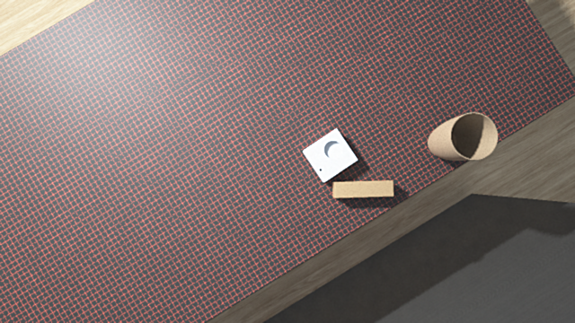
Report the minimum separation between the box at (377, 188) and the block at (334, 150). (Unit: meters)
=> 0.013 m
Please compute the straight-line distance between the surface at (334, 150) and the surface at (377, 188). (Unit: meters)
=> 0.126 m
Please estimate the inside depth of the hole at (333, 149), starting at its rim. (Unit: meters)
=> 0.012 m
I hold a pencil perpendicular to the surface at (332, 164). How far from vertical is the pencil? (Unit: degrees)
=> 0 deg
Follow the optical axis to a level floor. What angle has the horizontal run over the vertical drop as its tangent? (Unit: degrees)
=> 2 deg
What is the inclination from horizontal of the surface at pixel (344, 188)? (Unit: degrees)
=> 0 deg
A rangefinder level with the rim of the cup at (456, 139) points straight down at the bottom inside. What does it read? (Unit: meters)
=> 0.143 m
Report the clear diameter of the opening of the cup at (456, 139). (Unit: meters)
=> 0.088 m
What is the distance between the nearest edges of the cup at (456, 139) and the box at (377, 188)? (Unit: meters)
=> 0.111 m
